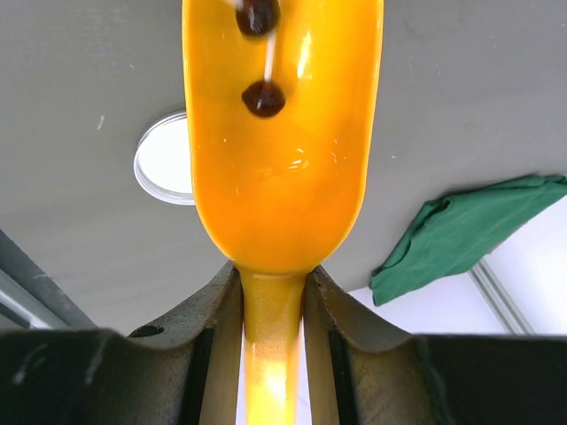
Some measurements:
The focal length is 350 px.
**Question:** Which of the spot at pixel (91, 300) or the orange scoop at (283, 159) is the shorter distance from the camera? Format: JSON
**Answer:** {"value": "orange scoop at (283, 159)"}

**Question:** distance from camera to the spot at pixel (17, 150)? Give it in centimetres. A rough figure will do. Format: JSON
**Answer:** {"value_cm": 20}

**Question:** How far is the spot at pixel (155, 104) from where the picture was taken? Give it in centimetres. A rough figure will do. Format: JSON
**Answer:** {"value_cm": 21}

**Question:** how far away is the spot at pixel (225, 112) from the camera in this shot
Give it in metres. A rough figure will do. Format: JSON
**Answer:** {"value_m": 0.11}

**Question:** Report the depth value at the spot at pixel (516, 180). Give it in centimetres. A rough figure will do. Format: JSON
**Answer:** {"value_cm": 44}

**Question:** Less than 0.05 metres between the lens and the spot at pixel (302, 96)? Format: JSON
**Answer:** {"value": false}

